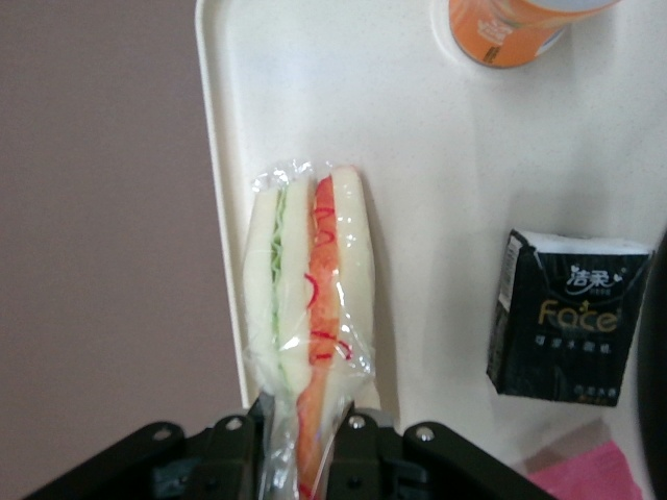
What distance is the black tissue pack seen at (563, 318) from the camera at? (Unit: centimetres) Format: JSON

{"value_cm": 16}

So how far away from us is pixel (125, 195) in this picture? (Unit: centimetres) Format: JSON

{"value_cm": 21}

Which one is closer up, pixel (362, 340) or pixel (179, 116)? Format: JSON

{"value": "pixel (362, 340)"}

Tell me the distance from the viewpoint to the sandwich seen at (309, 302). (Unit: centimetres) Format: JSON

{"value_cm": 14}

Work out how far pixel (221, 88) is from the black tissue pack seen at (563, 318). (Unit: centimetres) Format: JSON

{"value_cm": 18}

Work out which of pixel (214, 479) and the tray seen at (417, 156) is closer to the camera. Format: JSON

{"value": "pixel (214, 479)"}

